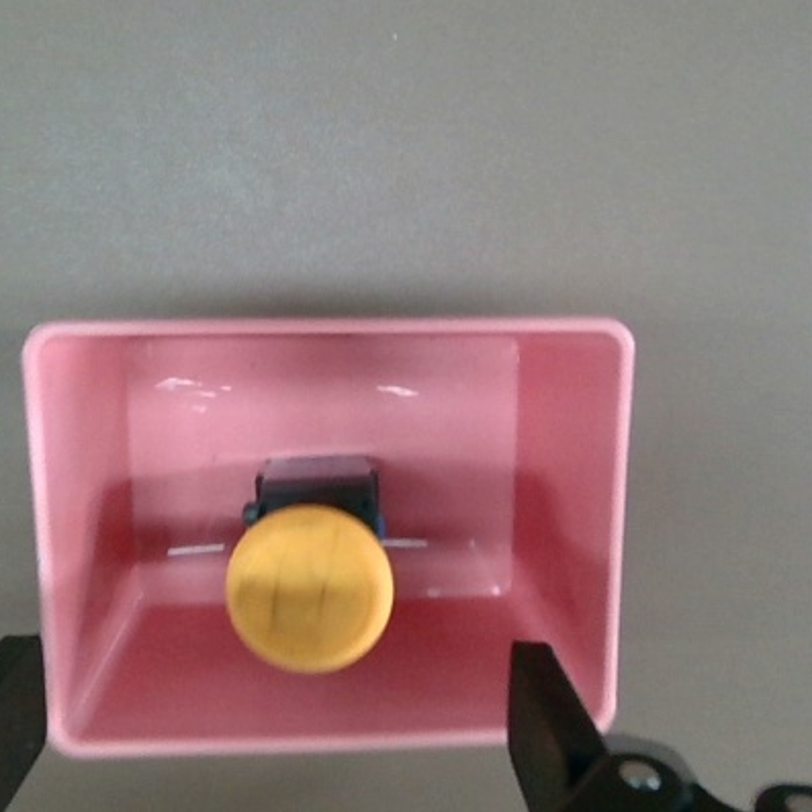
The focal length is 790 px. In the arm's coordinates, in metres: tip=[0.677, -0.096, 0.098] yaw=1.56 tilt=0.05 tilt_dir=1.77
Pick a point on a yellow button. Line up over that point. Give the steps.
Yellow button: at (311, 585)
Going straight down, the gripper lands at: (284, 631)
Error right in the image ≈ 0.007 m
Error up in the image ≈ 0.010 m
Image right, in the arm's axes = (cos(yaw), sin(yaw)) = (cos(1.56), sin(1.56)) = (0.011, 1.000)
Image up, in the arm's axes = (-sin(yaw), cos(yaw)) = (-1.000, 0.011)
Move = error right × image right + error up × image up = 0.007 × (0.011, 1.000) + 0.010 × (-1.000, 0.011) = (-0.010, 0.007) m
Target = tip + move = (0.677, -0.096) + (-0.010, 0.007) = (0.667, -0.089) m
Length of the move = √((-0.010)² + 0.007²) = 0.012 m
Lined up to begin with (within 0.02 m)? 0.012 < 0.02, so yes
